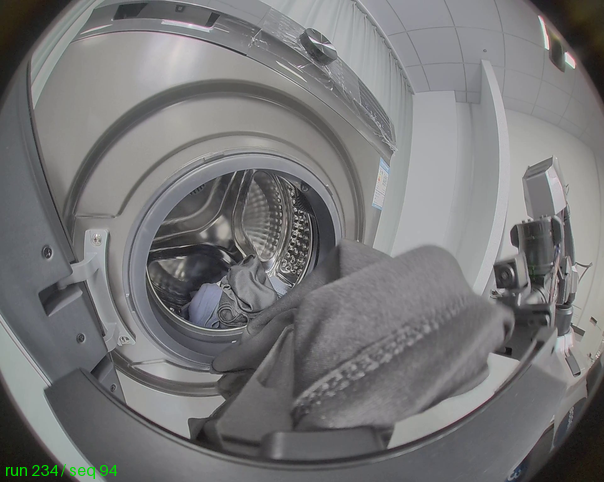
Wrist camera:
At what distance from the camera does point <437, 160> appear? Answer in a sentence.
The z-distance from the camera to point <437, 160> is 179.5 cm.
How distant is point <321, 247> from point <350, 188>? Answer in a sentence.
The vector from point <350, 188> to point <321, 247> has a length of 12.4 cm.
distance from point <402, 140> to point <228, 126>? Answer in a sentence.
Measured in 3D, the distance from point <402, 140> to point <228, 126> is 245.5 cm.
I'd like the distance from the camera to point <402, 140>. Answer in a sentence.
Seen from the camera, point <402, 140> lies at a depth of 172.4 cm.
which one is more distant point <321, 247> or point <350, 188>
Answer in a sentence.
Seen from the camera, of point <321, 247> and point <350, 188> the further one is point <321, 247>.
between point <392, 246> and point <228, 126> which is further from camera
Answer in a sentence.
Out of point <392, 246> and point <228, 126>, the one further from the camera is point <392, 246>.
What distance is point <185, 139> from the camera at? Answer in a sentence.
From where the picture was taken, point <185, 139> is about 11.1 cm away.
